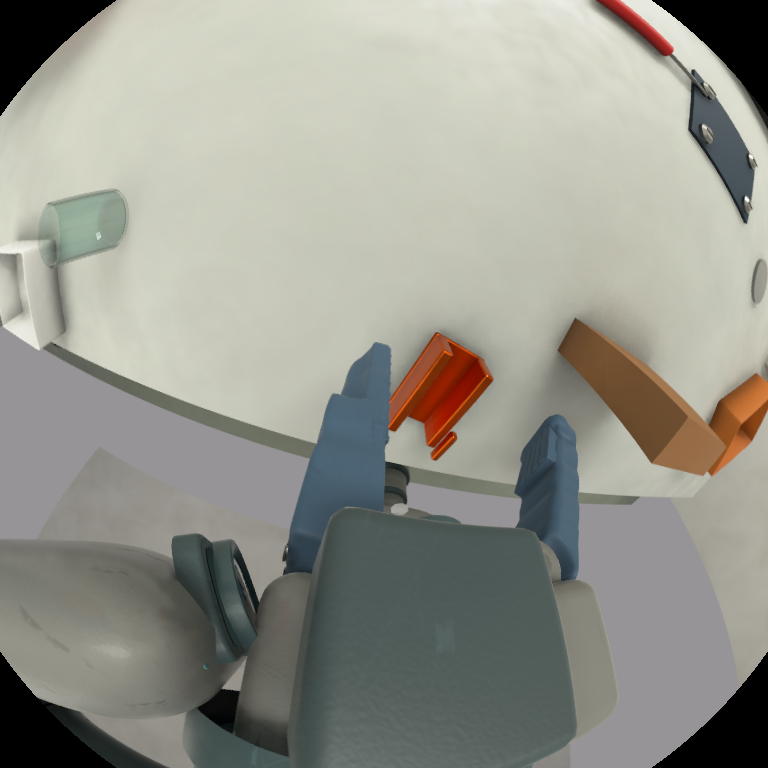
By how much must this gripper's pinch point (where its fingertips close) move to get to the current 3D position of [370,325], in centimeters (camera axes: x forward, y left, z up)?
(3.7, 0.9, 3.3)

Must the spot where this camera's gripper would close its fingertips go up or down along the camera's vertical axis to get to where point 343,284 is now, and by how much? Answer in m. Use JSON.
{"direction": "up", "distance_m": 0.058}

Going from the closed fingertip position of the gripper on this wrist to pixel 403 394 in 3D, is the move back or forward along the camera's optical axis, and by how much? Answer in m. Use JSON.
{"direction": "forward", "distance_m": 0.045}

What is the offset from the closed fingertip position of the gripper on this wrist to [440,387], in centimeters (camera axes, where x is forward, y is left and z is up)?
(5.6, -4.2, -0.9)

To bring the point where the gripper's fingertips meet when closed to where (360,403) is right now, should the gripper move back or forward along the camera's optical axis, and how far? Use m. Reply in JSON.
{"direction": "back", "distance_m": 0.058}

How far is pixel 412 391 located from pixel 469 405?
0.041 metres

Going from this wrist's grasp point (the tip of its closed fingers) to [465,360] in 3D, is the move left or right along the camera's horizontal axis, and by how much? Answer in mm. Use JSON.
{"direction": "right", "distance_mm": 58}

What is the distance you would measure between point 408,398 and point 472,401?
0.043 metres

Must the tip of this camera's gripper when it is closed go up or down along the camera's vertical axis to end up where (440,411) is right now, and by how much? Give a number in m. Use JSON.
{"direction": "down", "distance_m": 0.027}

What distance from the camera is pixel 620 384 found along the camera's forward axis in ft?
0.404

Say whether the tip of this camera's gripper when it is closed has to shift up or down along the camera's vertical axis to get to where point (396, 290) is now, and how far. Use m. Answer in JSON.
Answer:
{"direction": "up", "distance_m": 0.054}

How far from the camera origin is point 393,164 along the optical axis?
0.426 ft

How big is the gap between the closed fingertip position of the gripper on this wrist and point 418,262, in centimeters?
7.4

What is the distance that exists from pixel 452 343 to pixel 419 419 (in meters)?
0.070

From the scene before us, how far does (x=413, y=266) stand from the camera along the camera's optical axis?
16.5cm

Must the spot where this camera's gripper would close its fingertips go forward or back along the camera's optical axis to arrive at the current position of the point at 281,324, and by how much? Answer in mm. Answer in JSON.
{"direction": "forward", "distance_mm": 38}

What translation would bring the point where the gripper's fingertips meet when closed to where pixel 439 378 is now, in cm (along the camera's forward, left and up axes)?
(5.2, -4.1, -0.2)

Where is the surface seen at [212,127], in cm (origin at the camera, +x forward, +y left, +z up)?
(10.7, 11.5, 17.2)

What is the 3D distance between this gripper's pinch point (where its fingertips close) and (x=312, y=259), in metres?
0.087

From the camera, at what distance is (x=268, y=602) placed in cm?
3.4
